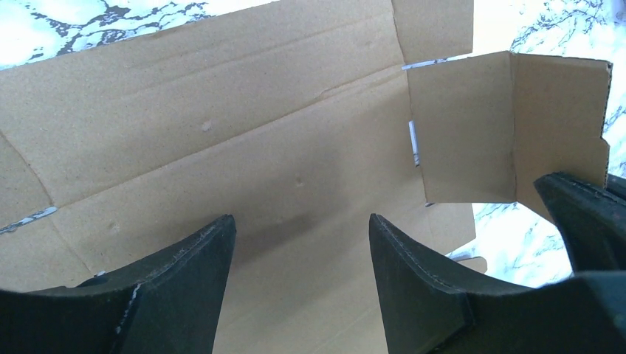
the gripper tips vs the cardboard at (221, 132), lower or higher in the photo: lower
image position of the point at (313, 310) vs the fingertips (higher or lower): lower
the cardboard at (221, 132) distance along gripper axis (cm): 2.7
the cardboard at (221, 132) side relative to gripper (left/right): left
